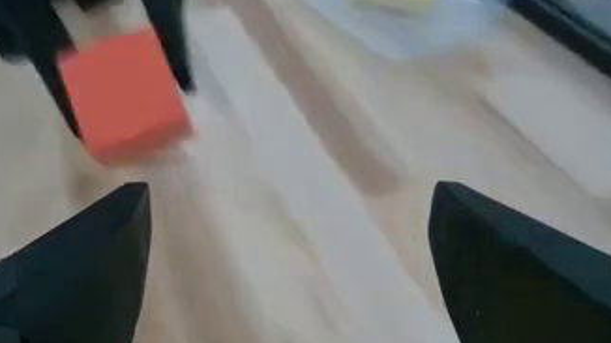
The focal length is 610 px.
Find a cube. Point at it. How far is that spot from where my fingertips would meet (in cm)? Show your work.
Where the fingertips would meet: pixel (296, 211), depth ~ 10.9 cm
Cube: pixel (126, 92), depth ~ 17.5 cm
Ahead = object depth - fingertip depth = 17.5 - 10.9 = 6.6 cm
Right of the fingertips ~ -4.3 cm
Down from the fingertips ~ -2.3 cm
Total distance = sqrt(ahead**2 + right**2 + down**2) = sqrt(6.6**2 + (-4.3)**2 + (-2.3)**2) = 8.2 cm
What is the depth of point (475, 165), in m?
0.41
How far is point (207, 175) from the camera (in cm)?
41.9
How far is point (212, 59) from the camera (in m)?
0.53
